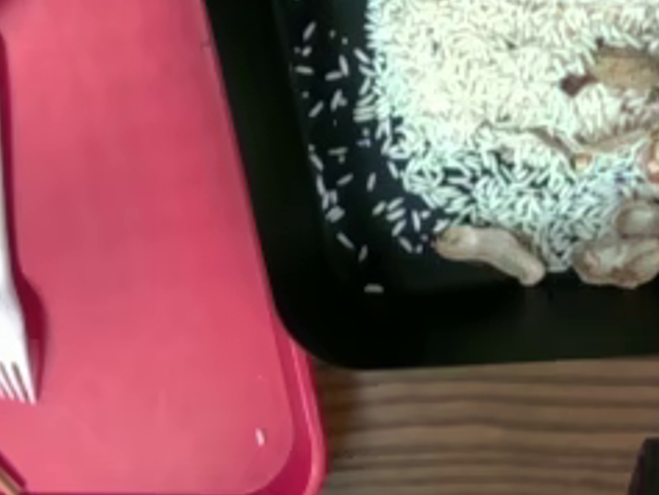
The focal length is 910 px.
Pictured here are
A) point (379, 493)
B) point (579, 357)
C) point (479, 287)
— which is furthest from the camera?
point (379, 493)

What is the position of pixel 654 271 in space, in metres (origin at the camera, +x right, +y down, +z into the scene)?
(0.096, 0.006, 0.292)

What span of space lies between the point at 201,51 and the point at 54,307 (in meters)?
0.123

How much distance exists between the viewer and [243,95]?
27.8cm

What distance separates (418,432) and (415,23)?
0.143 m

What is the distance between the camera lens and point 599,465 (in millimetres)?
322

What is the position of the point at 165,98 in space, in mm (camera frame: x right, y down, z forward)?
(-58, -53, 313)

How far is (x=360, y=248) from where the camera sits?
1.030 feet

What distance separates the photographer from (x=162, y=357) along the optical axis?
1.142ft

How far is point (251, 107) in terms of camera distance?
0.282 meters

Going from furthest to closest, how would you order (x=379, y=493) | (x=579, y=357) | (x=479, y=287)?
(x=379, y=493), (x=479, y=287), (x=579, y=357)

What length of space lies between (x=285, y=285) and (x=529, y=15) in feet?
0.366

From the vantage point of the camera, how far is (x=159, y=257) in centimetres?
33.4

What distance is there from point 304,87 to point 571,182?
0.088m

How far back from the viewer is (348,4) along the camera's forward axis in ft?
0.940

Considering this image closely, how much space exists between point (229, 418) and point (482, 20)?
0.569 ft

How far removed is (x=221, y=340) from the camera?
33.9 cm

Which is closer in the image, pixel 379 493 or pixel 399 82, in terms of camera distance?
pixel 399 82

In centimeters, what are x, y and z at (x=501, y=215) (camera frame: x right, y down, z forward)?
(5.3, -1.1, 29.9)

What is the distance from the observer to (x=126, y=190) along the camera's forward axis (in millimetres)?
328

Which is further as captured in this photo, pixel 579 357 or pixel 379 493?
pixel 379 493

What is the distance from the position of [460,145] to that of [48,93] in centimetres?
15.0

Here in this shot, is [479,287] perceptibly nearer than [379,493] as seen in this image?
Yes
